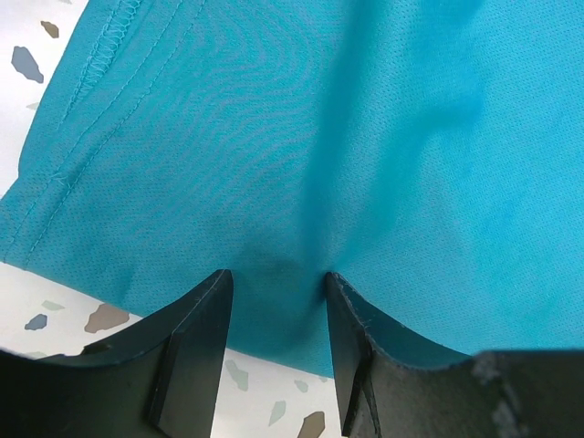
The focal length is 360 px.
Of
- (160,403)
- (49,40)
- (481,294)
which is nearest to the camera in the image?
(160,403)

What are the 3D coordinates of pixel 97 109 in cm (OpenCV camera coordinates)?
(-8.4, -4.7, 14.8)

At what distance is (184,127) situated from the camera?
15.2cm

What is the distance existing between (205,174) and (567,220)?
174 millimetres

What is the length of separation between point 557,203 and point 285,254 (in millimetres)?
135

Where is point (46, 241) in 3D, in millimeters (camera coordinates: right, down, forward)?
(-106, 8, 148)

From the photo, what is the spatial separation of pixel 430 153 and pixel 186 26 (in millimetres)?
119

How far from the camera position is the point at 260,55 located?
15.1 cm

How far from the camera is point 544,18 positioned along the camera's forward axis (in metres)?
0.158

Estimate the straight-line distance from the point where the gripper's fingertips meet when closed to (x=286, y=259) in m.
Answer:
0.015

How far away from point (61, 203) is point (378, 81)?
144mm

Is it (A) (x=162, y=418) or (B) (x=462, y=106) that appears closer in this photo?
(A) (x=162, y=418)

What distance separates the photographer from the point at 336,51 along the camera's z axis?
0.500ft

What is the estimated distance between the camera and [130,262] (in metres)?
0.156

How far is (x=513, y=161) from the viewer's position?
0.546 ft

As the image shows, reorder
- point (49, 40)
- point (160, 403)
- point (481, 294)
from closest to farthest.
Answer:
point (160, 403) < point (49, 40) < point (481, 294)

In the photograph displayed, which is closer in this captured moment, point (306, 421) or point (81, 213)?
point (81, 213)

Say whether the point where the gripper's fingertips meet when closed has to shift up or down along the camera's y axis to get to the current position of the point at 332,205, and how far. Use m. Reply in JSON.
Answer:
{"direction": "up", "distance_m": 0.032}

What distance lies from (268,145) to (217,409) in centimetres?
13.1

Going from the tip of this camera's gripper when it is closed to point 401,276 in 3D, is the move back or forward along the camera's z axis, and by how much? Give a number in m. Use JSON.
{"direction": "forward", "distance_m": 0.020}

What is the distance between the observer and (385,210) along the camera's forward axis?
0.162 m

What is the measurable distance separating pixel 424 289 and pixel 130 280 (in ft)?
0.449

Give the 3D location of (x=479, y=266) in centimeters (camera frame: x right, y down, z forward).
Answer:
(8.8, 2.2, 17.2)

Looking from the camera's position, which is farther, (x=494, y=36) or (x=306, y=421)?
(x=306, y=421)

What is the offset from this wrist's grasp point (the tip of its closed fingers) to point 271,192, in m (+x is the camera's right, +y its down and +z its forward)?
(-0.004, -0.037, 0.010)

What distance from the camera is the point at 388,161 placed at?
0.158 meters

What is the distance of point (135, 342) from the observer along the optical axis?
2.98 inches
